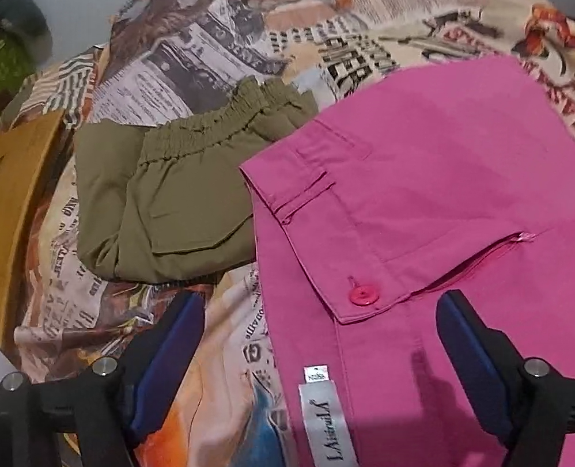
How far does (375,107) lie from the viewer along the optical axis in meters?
0.266

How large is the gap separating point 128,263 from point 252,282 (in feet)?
0.392

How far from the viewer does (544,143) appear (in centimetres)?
25.4

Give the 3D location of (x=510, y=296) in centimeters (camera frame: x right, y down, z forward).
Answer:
(12.6, 3.9, 17.1)

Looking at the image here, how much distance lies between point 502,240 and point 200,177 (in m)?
0.261

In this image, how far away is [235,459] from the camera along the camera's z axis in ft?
0.549

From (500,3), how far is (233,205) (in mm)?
483

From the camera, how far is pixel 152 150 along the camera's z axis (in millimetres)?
353

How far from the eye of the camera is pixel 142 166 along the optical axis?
1.131 feet

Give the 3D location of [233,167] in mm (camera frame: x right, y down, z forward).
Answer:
(-51, -60, 321)

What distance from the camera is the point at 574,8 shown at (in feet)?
4.026

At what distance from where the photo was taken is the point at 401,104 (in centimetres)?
26.1

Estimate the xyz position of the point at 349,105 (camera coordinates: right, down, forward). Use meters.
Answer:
(0.050, -0.106, 0.276)

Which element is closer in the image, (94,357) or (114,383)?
(114,383)

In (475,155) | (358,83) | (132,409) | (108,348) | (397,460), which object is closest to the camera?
(132,409)

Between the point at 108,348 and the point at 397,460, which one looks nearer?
the point at 397,460

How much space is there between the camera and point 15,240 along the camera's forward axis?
38.7 cm

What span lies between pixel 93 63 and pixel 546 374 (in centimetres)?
92.0

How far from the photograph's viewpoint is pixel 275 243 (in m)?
0.249

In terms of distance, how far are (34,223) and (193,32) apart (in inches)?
14.99

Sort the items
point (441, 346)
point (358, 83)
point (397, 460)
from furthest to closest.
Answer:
point (358, 83), point (441, 346), point (397, 460)

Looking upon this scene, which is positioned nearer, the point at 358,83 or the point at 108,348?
the point at 108,348

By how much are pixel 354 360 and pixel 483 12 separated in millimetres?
521
